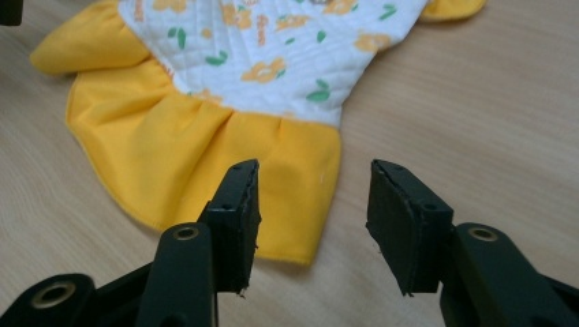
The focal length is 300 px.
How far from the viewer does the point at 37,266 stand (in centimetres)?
14.6

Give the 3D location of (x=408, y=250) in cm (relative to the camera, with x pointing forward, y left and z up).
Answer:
(7.4, -3.0, -2.2)

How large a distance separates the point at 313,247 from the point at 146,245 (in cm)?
8.4

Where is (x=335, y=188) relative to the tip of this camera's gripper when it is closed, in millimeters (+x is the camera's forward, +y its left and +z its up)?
(42, -15, -7)

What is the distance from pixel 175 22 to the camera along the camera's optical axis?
0.657 feet

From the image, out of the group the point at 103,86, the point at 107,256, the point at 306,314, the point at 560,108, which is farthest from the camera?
the point at 103,86

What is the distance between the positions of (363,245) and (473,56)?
157 mm

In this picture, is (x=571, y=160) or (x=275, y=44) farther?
(x=275, y=44)

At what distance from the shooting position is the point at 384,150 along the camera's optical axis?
0.165 meters

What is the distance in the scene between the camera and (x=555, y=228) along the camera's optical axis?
13.4 cm

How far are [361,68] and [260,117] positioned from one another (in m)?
0.070

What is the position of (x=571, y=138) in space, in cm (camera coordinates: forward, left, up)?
(15.9, -15.2, 1.3)

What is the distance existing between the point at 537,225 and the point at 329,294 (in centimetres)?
10.1

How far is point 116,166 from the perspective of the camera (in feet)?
0.546

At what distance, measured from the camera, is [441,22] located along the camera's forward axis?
0.224 metres

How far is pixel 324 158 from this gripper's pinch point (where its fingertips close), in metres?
0.037

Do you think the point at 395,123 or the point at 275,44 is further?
the point at 275,44

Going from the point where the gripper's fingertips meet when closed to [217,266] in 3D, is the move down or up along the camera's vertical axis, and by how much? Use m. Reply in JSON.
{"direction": "down", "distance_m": 0.019}

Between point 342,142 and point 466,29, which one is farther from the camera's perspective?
point 466,29

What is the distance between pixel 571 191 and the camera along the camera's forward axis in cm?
14.2

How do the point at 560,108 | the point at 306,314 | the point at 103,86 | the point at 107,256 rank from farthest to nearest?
the point at 103,86 → the point at 560,108 → the point at 107,256 → the point at 306,314

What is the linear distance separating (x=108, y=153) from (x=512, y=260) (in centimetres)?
19.2

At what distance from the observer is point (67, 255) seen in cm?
14.9

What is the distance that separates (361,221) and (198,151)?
0.294 feet

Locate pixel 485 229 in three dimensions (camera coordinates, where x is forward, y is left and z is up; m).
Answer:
(0.067, -0.045, -0.015)

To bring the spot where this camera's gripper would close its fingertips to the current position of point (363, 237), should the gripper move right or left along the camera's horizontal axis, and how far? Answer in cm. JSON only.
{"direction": "right", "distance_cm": 2.6}

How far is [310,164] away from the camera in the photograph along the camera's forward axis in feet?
0.469
